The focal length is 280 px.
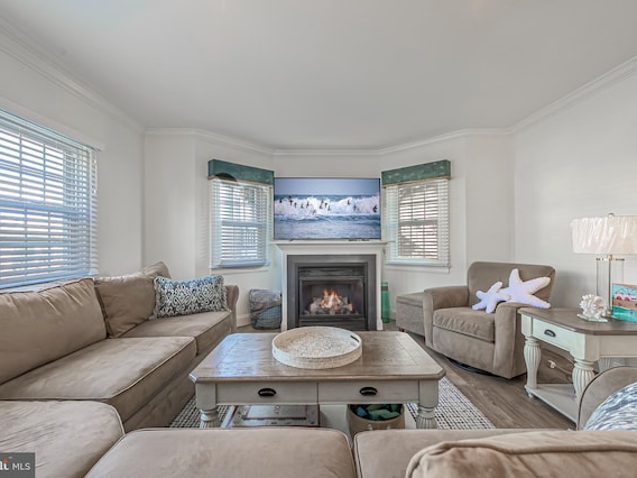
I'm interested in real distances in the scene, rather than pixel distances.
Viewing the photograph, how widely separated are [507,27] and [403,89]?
33.1 inches

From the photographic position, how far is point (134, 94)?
2594 mm

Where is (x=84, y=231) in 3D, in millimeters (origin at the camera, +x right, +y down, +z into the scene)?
(-2094, -66, 2523)

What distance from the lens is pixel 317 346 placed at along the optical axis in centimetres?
163

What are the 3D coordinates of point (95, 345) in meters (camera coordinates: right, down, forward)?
(-1.43, 0.68, 1.81)

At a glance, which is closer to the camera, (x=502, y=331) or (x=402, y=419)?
(x=402, y=419)

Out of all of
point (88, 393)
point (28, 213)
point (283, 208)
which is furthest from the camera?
point (283, 208)

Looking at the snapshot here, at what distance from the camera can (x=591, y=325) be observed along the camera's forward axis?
5.62 ft

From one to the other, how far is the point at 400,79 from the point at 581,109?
5.71 ft

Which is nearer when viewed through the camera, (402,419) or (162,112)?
(402,419)

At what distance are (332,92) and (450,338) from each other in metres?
2.46

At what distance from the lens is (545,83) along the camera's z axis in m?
2.45

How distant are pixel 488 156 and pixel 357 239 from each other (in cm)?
189

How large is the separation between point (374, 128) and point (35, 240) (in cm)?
330

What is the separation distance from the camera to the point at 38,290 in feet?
5.58

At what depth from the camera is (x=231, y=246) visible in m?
3.71

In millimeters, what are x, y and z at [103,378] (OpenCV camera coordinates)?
(-1038, 674, 1362)

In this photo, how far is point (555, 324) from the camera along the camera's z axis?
1.83 meters

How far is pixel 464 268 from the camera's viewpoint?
11.5ft

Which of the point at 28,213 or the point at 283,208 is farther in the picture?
the point at 283,208

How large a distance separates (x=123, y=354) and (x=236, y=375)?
82 centimetres

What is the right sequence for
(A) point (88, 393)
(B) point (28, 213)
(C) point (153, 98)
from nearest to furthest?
(A) point (88, 393)
(B) point (28, 213)
(C) point (153, 98)

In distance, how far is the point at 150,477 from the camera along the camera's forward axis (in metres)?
0.74
